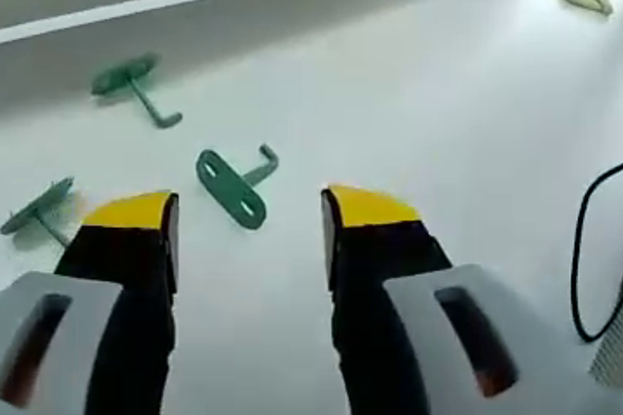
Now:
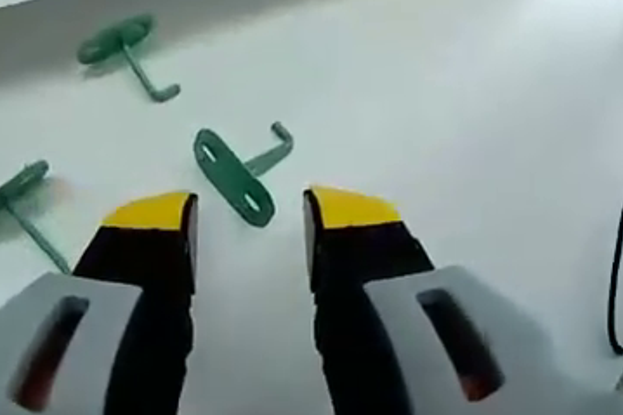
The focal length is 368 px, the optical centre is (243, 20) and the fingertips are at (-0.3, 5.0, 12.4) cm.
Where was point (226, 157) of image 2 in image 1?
[225, 172]
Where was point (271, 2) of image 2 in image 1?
[260, 40]
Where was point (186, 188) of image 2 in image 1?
[170, 190]
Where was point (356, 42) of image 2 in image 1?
[333, 76]
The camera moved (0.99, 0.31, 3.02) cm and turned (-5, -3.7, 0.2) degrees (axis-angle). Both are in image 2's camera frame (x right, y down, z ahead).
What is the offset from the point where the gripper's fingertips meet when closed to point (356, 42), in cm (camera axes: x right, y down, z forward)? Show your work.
Same point in image 1: (333, 76)
Lens distortion: small
Corrected for the turn = (333, 76) rotated by (5, 3.7, -0.2) degrees = (358, 44)
Shift in x = 358 - 356 = 2 px, too small to triangulate
Depth by eye: about 21.4 cm
Right of the camera: about 6.8 cm
Down from the camera: about 1.3 cm
Offset = (right, down, depth) - fingertips = (6.8, 1.3, 21.4) - (-0.3, 5.0, 12.4) = (7.1, -3.7, 9.0) cm
Would the fingertips close on that exact spot? no
